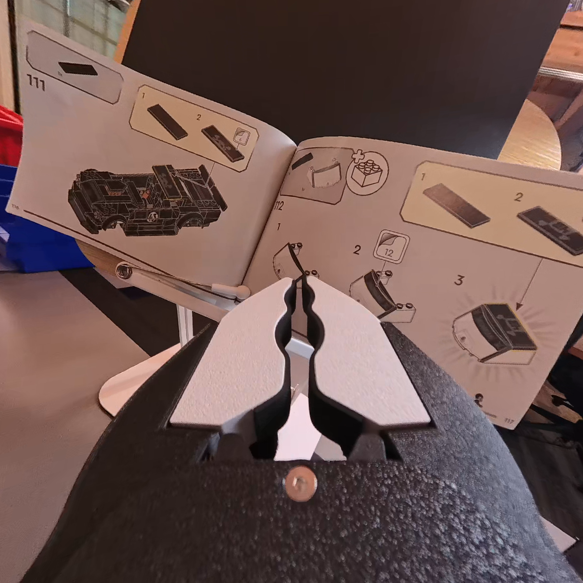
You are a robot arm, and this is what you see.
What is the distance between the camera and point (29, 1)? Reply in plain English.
It's roughly 4262 mm from the lens.
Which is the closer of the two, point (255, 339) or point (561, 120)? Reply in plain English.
Should be point (255, 339).
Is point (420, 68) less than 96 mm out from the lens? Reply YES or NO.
NO
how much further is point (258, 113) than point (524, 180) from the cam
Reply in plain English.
Depth difference is 73 mm.
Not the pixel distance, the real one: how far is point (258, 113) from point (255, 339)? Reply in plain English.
Looks like 180 mm.
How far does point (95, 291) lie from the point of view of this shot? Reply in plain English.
It's about 425 mm away.
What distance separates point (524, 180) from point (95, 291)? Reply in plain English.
The distance is about 516 mm.
